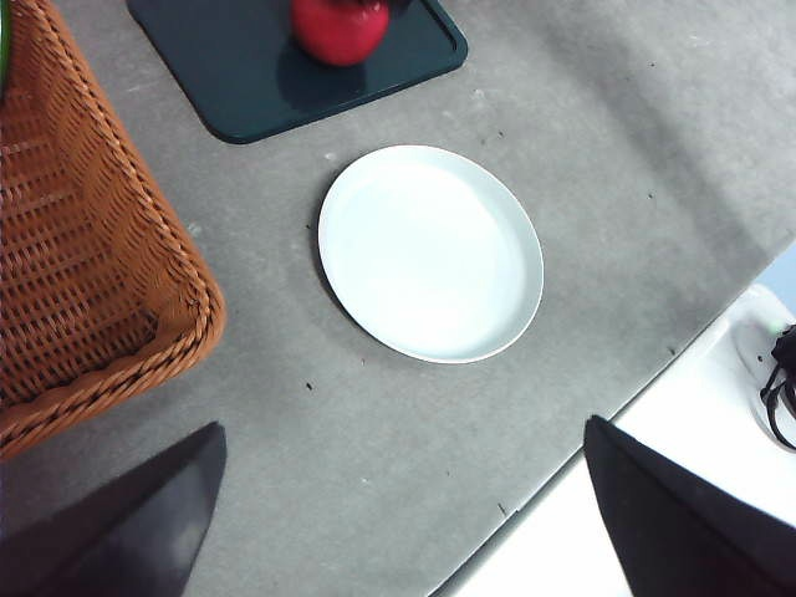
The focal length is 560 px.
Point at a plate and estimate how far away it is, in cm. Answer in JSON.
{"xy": [429, 251], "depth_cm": 45.4}
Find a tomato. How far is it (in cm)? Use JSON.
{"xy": [337, 26], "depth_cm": 45.0}
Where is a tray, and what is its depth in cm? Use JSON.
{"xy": [236, 76], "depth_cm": 45.6}
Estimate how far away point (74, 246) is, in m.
0.360
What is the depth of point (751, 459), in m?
0.483
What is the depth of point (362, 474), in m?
0.376
